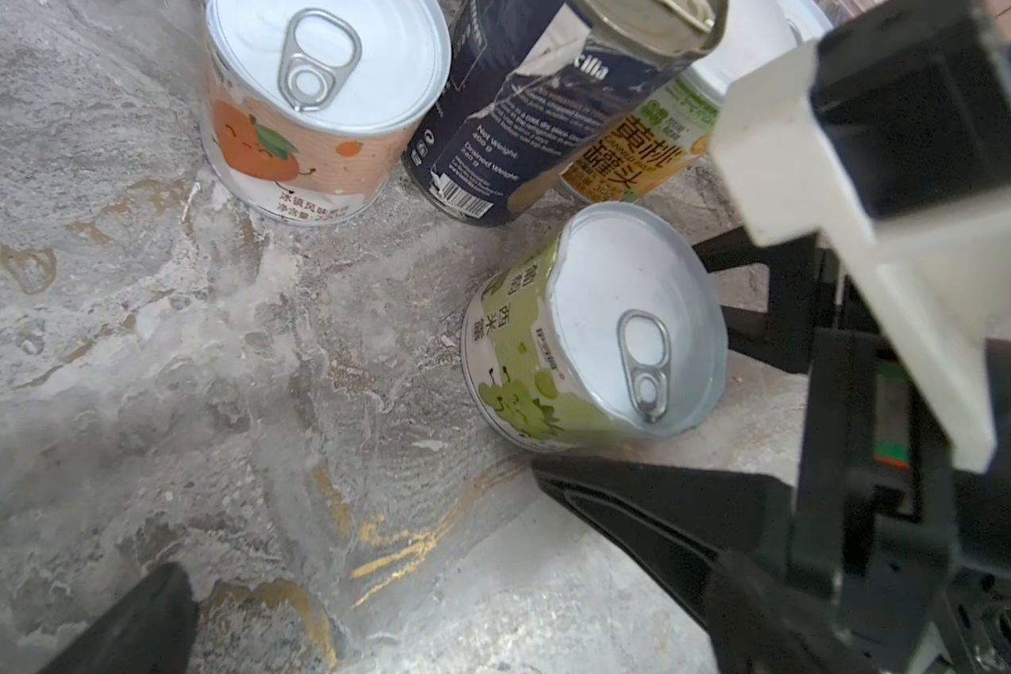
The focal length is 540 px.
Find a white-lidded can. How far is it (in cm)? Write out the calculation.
Position in the image: (323, 16)
Endpoints: (205, 64), (447, 67)
Apparent size = sqrt((447 - 205)**2 + (67 - 64)**2) = 242 px
True size ~ 7.1 cm
Distance from the camera = focal length * true size / apparent size = 540 * 7.1 / 242 = 15.8 cm
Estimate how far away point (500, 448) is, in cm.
20.8
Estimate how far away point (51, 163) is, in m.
0.173
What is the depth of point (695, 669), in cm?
21.5
